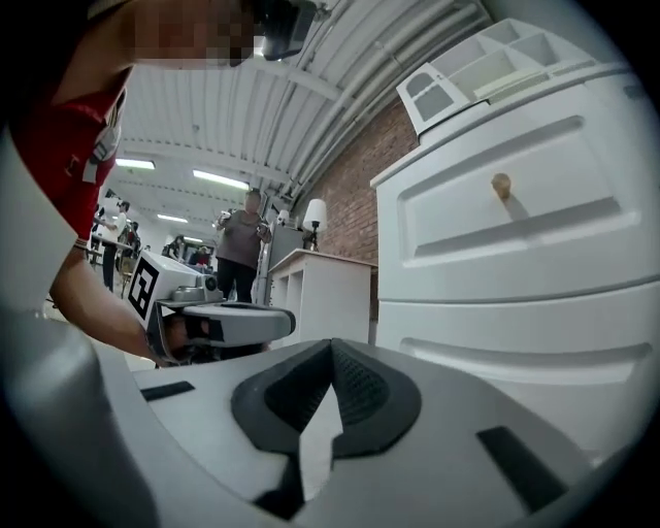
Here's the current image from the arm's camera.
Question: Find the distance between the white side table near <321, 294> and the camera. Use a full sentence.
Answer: From the lens, the white side table near <321, 294> is about 0.82 m away.

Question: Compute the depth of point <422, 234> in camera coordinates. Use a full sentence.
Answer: Point <422, 234> sits 0.19 m from the camera.

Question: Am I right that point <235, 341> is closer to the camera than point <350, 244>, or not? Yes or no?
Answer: yes

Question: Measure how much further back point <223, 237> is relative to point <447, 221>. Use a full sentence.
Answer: The difference in camera distance, point <223, 237> minus point <447, 221>, is 1.27 m.

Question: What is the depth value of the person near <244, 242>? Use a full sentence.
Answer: Judging by eye, the person near <244, 242> is 1.48 m from the camera.

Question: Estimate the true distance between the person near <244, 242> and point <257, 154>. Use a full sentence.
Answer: As the crow flies, the person near <244, 242> to point <257, 154> is 2.20 m.

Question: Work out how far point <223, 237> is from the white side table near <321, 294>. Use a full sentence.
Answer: The real-world distance between point <223, 237> and the white side table near <321, 294> is approximately 1.32 m.

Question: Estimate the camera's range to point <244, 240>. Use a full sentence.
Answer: From the lens, point <244, 240> is about 1.48 m away.

